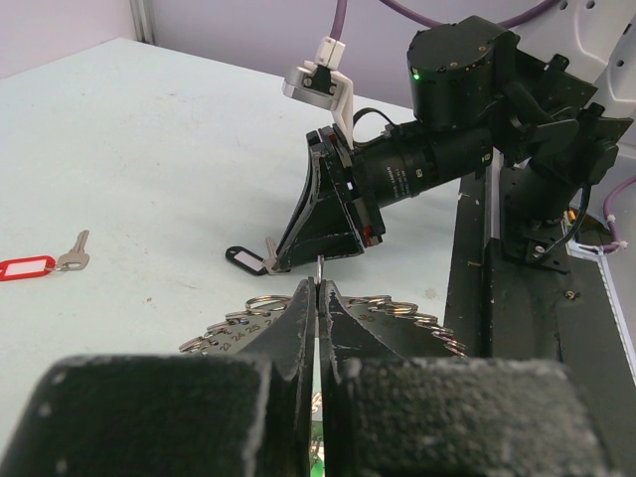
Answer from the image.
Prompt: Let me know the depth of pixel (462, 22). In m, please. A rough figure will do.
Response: About 0.27 m.

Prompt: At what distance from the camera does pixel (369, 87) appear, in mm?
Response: About 749 mm.

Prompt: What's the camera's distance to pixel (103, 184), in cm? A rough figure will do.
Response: About 44 cm.

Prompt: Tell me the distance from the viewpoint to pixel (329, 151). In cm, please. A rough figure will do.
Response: About 29 cm.

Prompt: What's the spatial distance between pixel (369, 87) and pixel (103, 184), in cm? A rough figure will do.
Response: About 52 cm.

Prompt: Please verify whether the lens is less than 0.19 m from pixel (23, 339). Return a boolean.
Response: False

